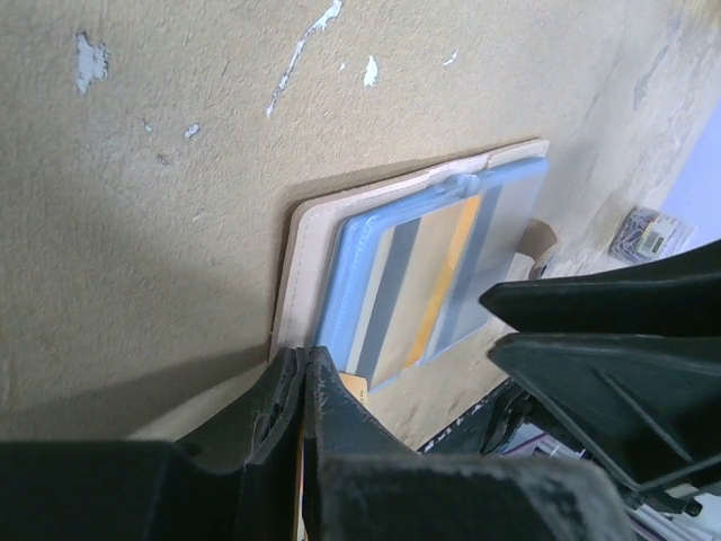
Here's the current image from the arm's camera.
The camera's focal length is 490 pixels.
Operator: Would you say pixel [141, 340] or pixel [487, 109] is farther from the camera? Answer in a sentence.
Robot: Pixel [487, 109] sits farther back.
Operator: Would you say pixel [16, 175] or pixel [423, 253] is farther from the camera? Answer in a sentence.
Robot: Pixel [423, 253] sits farther back.
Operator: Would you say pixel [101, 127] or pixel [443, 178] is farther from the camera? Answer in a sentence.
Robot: Pixel [443, 178] sits farther back.
